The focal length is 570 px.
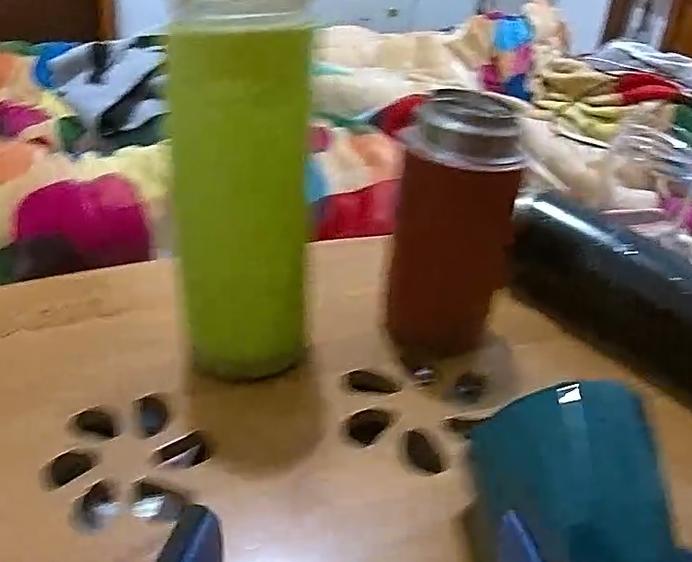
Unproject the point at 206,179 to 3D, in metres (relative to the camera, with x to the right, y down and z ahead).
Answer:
(-0.053, -0.040, 0.211)

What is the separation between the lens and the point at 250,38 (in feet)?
0.59

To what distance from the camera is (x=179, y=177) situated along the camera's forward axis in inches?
8.48

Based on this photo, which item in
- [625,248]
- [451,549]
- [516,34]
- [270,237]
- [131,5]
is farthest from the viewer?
[131,5]

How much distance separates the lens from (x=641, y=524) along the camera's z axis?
0.462 ft

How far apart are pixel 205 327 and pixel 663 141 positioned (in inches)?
11.99

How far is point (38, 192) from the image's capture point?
47.2 cm

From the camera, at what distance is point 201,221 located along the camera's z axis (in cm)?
22.2

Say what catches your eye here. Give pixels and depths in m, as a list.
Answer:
- cup (575,488): 0.148 m

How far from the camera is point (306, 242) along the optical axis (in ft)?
0.82

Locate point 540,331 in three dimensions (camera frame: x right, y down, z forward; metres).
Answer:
(0.114, 0.027, 0.317)

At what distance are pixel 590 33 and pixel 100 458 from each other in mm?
2003

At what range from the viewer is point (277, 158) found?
0.703 feet

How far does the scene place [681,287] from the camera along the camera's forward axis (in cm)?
27.2

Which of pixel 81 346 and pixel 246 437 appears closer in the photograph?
pixel 246 437

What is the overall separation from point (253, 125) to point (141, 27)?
82.00 inches

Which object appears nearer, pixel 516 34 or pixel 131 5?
pixel 516 34

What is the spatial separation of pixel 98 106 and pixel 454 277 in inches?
24.45
